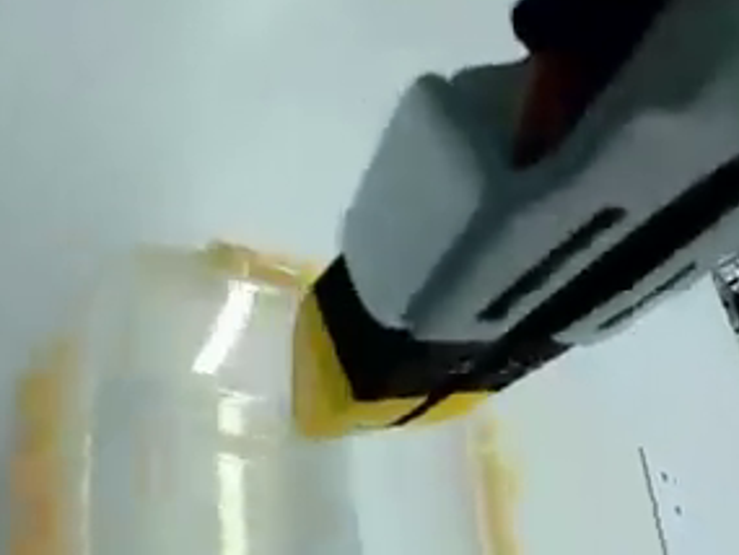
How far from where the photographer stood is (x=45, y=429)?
0.554 feet

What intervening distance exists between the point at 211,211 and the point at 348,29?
1.203 feet

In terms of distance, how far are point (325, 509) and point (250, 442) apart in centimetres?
4.4

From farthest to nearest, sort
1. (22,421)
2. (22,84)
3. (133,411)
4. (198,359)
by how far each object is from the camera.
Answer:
(22,84) > (198,359) > (133,411) > (22,421)

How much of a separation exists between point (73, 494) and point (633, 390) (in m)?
0.464

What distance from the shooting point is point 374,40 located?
1.890 feet

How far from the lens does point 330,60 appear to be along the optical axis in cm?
47.5

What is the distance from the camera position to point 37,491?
0.154 metres

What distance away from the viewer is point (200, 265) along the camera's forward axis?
0.256 metres

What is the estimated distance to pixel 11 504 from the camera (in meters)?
0.146

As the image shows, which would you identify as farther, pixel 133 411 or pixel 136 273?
pixel 136 273

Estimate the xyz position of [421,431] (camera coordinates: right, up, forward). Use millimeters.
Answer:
(28, -80, 276)

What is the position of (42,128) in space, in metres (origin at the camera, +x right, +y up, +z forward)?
(-0.172, 0.089, 0.250)

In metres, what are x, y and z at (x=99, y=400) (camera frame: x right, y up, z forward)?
(-0.104, -0.045, 0.188)

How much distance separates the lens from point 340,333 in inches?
4.43

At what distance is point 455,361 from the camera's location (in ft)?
0.347

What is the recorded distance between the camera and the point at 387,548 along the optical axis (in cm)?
22.3

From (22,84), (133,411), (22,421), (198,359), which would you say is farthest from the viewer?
(22,84)

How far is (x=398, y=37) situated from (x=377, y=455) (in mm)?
533

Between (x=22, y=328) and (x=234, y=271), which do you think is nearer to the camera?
(x=22, y=328)

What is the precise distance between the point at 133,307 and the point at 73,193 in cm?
7.2

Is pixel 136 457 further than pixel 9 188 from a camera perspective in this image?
No

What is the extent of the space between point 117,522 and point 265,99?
0.303m
